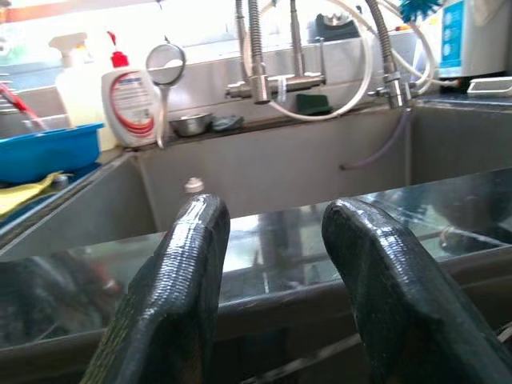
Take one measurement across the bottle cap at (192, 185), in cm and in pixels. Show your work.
Real span ≈ 3.3 cm
Endpoints: (184, 185), (204, 185)
Apparent span = 204 - 184 = 20 px
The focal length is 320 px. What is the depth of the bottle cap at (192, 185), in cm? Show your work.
Distance from the camera = focal length * real span / apparent span = 320 * 3.3 / 20 = 52.8 cm
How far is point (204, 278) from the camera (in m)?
0.065
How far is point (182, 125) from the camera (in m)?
0.571
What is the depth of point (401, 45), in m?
0.608
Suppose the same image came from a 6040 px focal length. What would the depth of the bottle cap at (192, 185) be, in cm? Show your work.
Distance from the camera = focal length * real span / apparent span = 6040 * 3.3 / 20 = 996.6 cm
